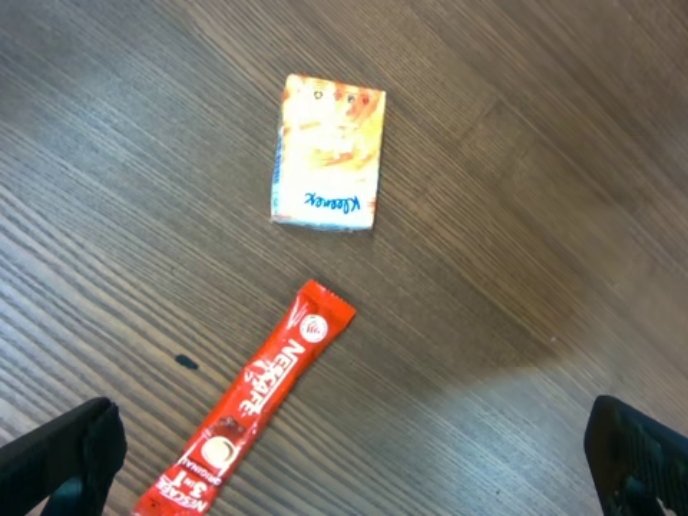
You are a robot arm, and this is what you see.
(1) What's the depth to the spot at pixel (x=351, y=417)? Tell me briefly.
Solution: Roughly 27.8 cm.
(2) What's the depth to the spot at pixel (x=410, y=393)? Tell me briefly.
Solution: Looks like 28.6 cm.
(3) closest to cam between the spot at pixel (x=470, y=383) and the spot at pixel (x=58, y=42)? Answer in a sentence.
Solution: It's the spot at pixel (x=58, y=42).
(4) Estimate depth: the spot at pixel (x=316, y=439). Answer in a sentence.
Solution: I'd say 27.3 cm.
(5) In this image, is the spot at pixel (x=314, y=327) over 18 cm away from the camera?
Solution: Yes.
(6) What's the straight distance from the spot at pixel (x=316, y=439) over to the spot at pixel (x=116, y=128)? Answer in a sentence.
Solution: It comes to 20.3 cm.
(7) i need the depth for the spot at pixel (x=116, y=128)
Answer in a sentence.
Solution: I'd say 24.1 cm.
